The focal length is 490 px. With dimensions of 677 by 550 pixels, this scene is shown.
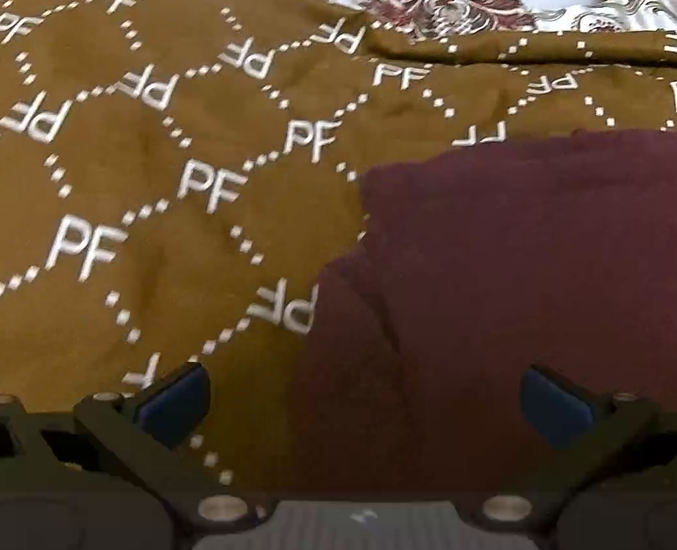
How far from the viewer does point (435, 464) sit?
6.75 inches

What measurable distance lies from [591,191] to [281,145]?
17.0cm

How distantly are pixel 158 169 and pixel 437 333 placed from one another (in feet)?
0.506

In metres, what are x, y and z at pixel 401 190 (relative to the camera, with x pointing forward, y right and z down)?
(0.233, 0.031, -0.041)

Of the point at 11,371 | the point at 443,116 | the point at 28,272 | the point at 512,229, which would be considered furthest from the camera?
the point at 443,116

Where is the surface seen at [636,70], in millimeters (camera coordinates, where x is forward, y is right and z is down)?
(258, 197, -135)

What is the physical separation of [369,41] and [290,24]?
0.057 meters

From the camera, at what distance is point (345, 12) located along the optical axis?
1.001 ft

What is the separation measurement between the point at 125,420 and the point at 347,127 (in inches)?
8.79

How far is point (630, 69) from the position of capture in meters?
0.259

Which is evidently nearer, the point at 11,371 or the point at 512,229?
the point at 11,371

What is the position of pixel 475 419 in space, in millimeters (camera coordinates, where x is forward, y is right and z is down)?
(178, 52, 57)

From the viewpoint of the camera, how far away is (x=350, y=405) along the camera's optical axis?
18.9 centimetres

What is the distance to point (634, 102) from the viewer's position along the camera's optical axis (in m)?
0.243

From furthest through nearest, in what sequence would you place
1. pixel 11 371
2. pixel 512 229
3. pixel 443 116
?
pixel 443 116 → pixel 512 229 → pixel 11 371

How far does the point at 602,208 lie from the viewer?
8.52 inches

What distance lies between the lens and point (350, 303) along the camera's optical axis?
0.209 meters

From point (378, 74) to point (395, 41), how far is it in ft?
0.148

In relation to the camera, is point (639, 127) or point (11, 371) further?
point (639, 127)

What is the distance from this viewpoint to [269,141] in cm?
26.4

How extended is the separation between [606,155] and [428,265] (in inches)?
4.81

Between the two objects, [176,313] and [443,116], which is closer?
[176,313]

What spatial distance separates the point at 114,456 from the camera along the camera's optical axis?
0.074 meters
